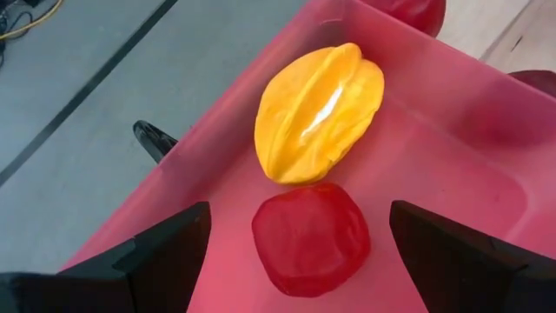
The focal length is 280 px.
gripper aperture needed for the yellow starfruit?
Answer: around 0.093 m
Not the pixel distance, the real one: how far is the red fruit at (x=311, y=236) from the yellow starfruit at (x=319, y=110)?
Answer: around 0.071 m
Identify the one closer to the camera: the yellow starfruit or the red fruit.
Answer: the red fruit
